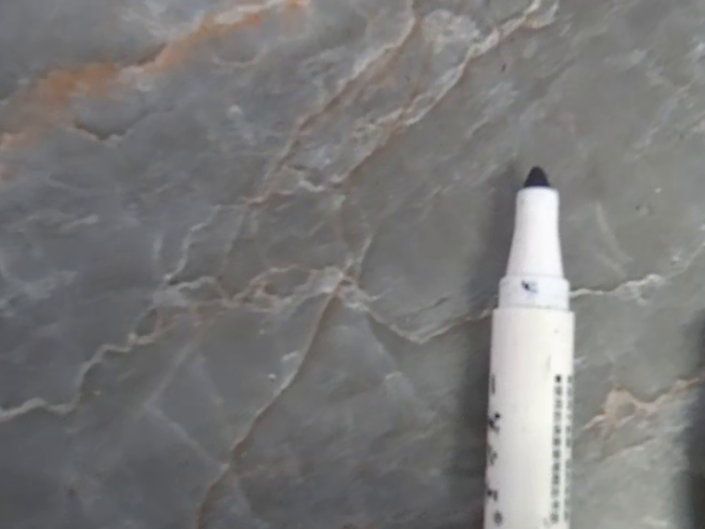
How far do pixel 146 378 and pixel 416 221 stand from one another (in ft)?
0.17

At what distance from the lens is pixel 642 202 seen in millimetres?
110

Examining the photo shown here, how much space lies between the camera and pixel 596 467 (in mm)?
103

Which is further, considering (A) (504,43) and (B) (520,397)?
(A) (504,43)

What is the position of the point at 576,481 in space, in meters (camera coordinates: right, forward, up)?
(0.040, 0.103, -0.036)

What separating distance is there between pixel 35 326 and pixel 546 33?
0.10 m

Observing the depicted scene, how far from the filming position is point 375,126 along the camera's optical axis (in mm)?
114

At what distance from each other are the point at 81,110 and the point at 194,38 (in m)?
0.02

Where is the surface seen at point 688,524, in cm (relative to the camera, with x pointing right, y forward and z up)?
(6.1, 10.1, -4.4)

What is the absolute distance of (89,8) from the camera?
119 mm

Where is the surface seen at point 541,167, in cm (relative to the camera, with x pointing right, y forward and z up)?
(3.5, 11.2, 1.6)

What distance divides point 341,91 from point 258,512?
6.9cm

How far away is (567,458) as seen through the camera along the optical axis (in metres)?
0.09

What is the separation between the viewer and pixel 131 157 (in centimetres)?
11.5

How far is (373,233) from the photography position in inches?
4.38

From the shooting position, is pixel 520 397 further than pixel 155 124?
No

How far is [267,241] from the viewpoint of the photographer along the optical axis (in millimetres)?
112

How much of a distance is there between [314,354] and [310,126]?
37mm

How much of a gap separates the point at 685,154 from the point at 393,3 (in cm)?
5.9

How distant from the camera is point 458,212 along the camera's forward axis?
11.1 centimetres
